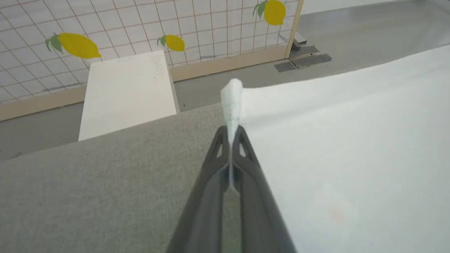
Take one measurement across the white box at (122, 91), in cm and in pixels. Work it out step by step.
Physical size ≈ 23.1 cm
Edges: (84, 102), (172, 78)
Apparent size = sqrt((172 - 84)^2 + (102 - 78)^2) = 91 px
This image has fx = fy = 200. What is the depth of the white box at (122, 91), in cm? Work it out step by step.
Distance from the camera = focal length * physical size / apparent size = 200 * 23.1 / 91 = 50.8 cm
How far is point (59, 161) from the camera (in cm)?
17.8
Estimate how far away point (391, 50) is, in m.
0.855
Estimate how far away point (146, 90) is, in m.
0.529
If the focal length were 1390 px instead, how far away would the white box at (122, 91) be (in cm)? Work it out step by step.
Distance from the camera = focal length * physical size / apparent size = 1390 * 23.1 / 91 = 352.8 cm
